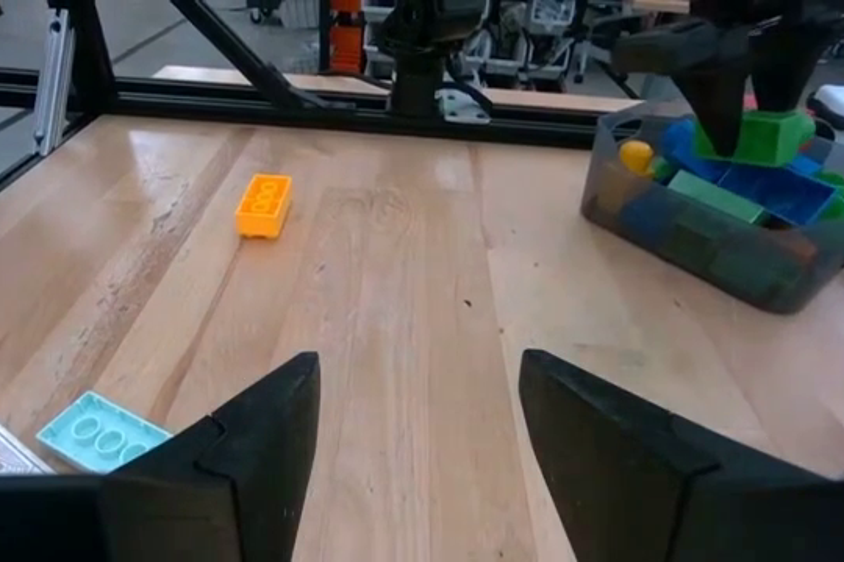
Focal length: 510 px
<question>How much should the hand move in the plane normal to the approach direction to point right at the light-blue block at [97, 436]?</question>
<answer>Left: 143 millimeters; down: 99 millimeters.</answer>
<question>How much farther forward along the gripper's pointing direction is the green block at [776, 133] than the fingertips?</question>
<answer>252 millimeters.</answer>
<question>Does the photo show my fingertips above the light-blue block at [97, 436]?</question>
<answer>Yes.</answer>
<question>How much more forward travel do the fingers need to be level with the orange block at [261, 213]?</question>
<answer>290 millimeters.</answer>
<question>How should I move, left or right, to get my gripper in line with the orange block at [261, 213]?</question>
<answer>Left.</answer>
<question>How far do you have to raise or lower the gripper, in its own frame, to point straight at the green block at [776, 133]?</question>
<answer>Up: 33 millimeters.</answer>
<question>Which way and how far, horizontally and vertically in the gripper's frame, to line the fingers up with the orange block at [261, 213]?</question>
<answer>Left: 94 millimeters; down: 30 millimeters.</answer>
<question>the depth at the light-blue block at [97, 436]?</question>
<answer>244 millimeters.</answer>
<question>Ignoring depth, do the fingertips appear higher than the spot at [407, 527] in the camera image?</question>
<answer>Yes.</answer>
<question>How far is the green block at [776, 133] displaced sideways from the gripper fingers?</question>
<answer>Right: 259 millimeters.</answer>
